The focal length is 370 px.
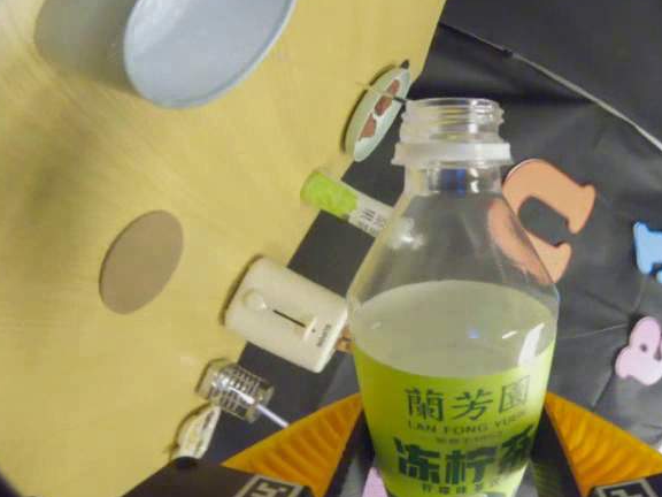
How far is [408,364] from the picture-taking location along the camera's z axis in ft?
0.283

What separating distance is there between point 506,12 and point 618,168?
0.676m

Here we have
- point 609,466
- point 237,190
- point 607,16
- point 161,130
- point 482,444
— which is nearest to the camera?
point 609,466

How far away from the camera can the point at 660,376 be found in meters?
0.815

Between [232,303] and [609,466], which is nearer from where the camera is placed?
[609,466]

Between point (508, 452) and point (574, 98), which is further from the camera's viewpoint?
point (574, 98)

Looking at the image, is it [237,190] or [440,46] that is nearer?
[237,190]

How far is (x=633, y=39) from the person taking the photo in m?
0.591

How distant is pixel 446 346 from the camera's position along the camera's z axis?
82 millimetres

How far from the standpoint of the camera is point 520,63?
0.908 m

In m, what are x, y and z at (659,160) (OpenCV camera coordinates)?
(1.093, -0.366, 0.865)

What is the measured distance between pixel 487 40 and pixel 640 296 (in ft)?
3.521

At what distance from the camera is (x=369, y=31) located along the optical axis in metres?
0.367

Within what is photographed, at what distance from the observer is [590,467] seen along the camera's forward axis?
0.204 feet

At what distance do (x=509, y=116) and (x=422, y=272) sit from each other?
3.337 ft

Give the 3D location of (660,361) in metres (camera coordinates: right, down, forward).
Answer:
(1.058, 0.470, 0.818)

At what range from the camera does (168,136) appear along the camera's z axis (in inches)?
8.00

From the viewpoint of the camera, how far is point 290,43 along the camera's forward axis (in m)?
0.249

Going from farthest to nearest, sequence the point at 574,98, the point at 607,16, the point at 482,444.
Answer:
the point at 574,98 > the point at 607,16 > the point at 482,444

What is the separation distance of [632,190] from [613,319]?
49.4 cm

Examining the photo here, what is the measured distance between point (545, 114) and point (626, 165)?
1.148 feet

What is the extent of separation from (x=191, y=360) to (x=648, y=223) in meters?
1.302

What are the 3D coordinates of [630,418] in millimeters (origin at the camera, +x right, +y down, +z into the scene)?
(930, 690, 807)
